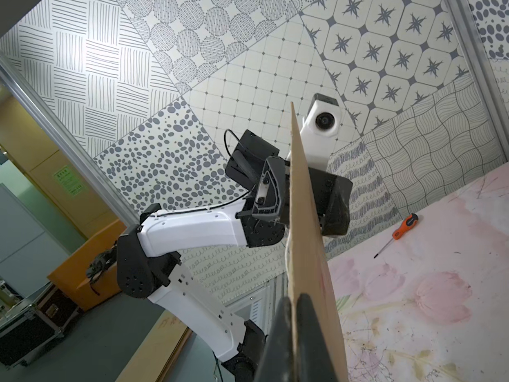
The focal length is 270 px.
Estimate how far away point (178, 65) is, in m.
0.69
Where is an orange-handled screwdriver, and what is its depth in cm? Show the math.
Location: (410, 221)
Opposite edges: (374, 258), (416, 215)
Size in the image = √((416 − 374)² + (258 − 215)²) = 60 px
Actual size ≈ 15.5 cm
Depth = focal length × actual size / size in the image = 270 × 15.5 / 60 = 69.8 cm
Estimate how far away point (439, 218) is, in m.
0.71
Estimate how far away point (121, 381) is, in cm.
83.5
